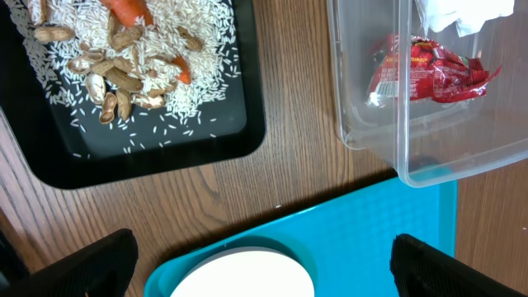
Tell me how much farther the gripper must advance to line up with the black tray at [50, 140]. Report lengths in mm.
Around 134 mm to go.

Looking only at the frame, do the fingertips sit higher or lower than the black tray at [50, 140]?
The fingertips are lower in the frame.

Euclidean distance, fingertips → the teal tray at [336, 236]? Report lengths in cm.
Looks like 28.1 cm.

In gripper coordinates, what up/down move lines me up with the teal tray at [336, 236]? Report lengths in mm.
Move 183 mm down.

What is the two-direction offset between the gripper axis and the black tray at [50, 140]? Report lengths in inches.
You'd move 7.2 in left and 0.8 in down.

